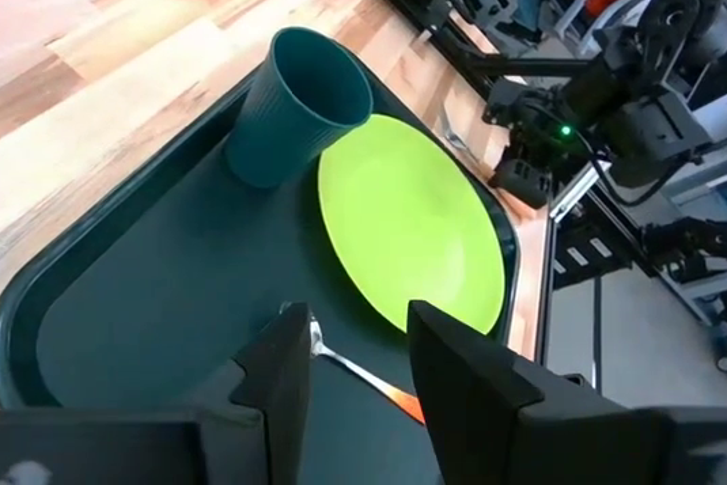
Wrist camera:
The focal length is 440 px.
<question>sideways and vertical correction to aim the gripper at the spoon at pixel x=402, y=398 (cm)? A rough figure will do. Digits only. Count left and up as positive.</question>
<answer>-6, -19</answer>
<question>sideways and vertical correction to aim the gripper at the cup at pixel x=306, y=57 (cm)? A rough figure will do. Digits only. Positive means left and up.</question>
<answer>2, 7</answer>
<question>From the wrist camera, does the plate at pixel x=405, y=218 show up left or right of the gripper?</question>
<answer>right</answer>
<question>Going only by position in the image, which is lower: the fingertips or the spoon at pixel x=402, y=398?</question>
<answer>the spoon at pixel x=402, y=398</answer>
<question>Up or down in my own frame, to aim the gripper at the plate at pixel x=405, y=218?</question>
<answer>down</answer>
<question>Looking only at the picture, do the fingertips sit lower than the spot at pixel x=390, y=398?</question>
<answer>no</answer>
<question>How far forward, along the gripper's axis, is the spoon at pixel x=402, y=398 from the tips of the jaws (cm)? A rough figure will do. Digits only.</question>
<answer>20</answer>
